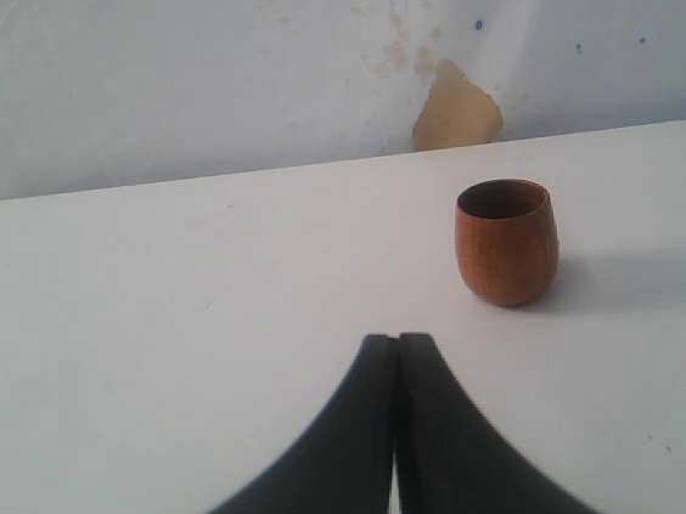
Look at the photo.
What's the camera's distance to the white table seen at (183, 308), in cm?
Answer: About 50.8 cm.
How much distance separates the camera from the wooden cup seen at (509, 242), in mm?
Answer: About 401 mm.
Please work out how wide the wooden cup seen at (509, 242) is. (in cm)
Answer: About 7.1 cm.
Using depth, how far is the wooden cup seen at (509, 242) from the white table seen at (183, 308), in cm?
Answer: About 28.3 cm.
